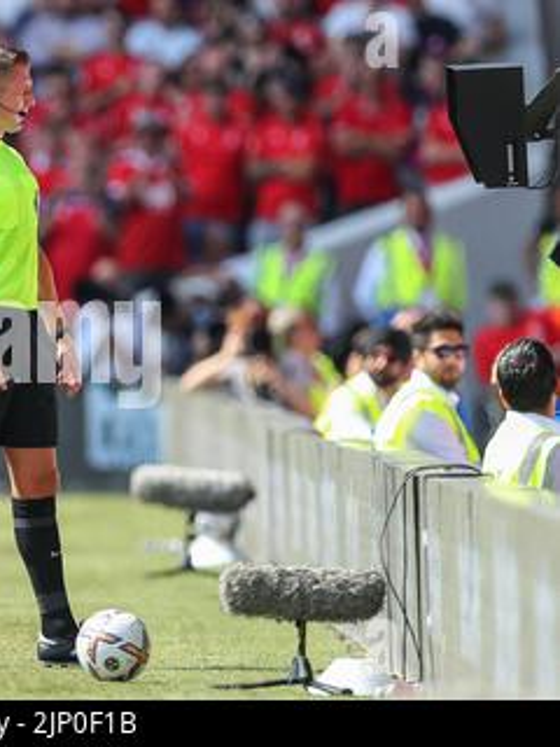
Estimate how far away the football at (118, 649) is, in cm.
1054.7
